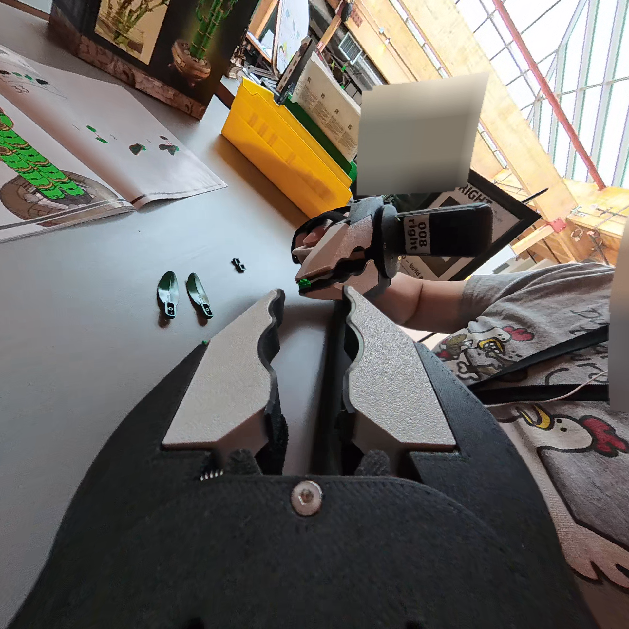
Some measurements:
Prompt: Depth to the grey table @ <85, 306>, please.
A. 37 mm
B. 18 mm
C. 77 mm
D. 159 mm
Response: D.

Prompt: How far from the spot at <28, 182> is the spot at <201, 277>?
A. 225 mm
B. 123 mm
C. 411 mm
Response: B.

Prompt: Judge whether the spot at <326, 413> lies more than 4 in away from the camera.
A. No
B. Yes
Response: B.

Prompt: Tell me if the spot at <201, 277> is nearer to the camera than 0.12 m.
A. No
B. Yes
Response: A.

